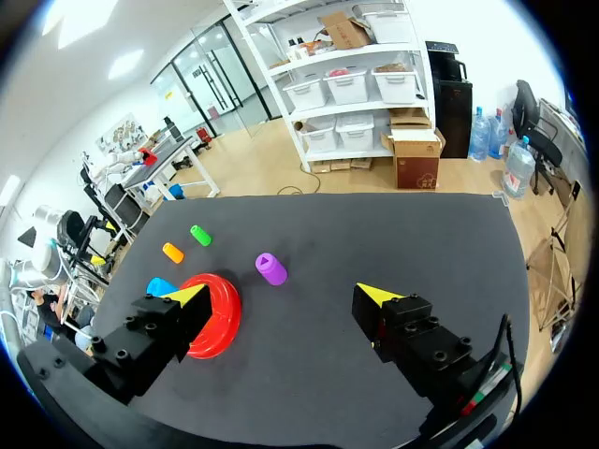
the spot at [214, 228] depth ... 48.9 centimeters.
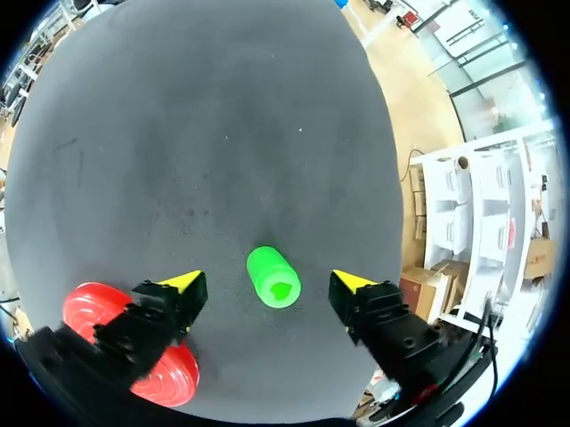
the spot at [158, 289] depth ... 6.6 centimeters.
